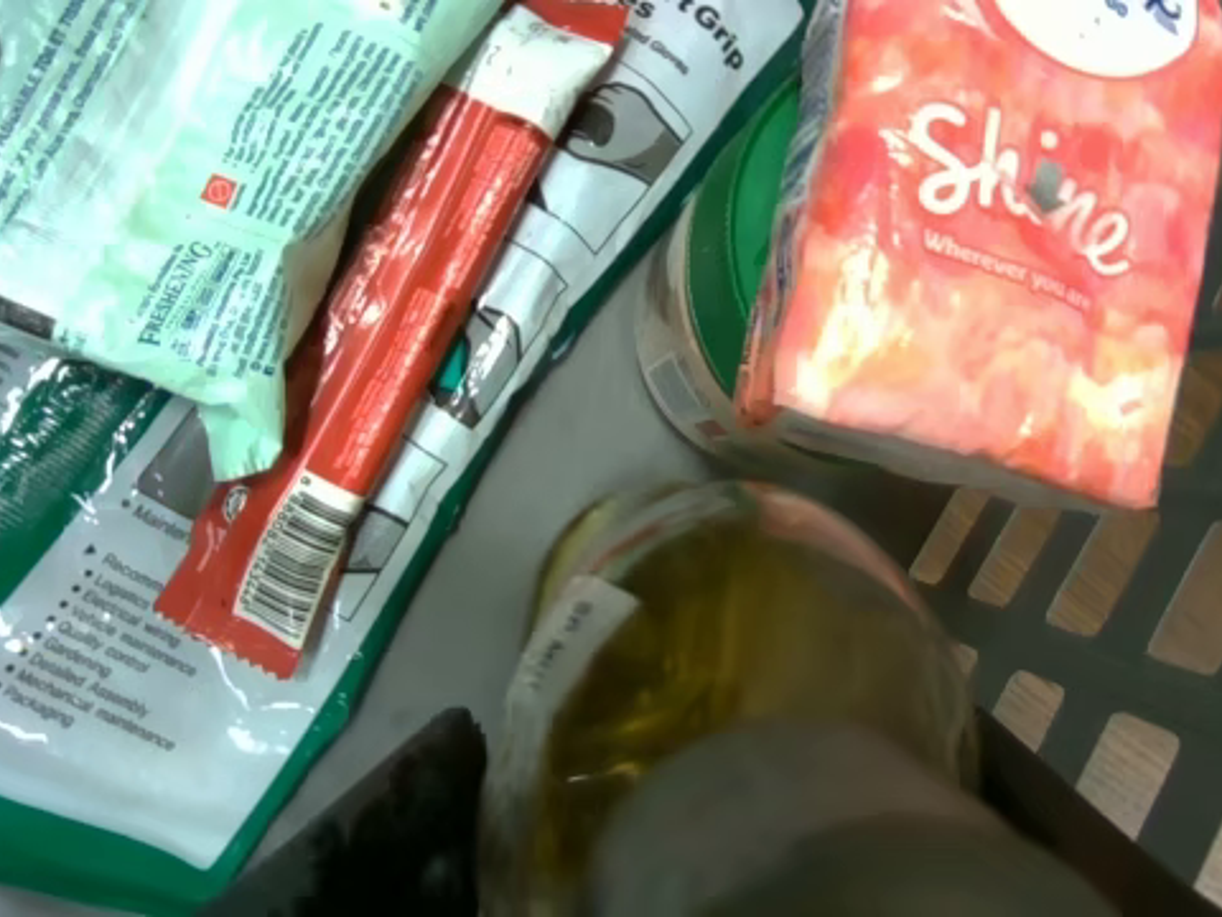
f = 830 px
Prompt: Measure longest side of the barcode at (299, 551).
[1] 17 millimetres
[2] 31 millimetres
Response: 2

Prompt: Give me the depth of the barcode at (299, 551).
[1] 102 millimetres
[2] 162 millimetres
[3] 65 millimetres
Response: 2

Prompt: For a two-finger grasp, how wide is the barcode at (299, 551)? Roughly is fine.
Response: 14 millimetres.

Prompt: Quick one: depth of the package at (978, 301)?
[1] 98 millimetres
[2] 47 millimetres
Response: 1

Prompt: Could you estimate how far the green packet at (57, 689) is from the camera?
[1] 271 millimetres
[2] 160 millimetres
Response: 2

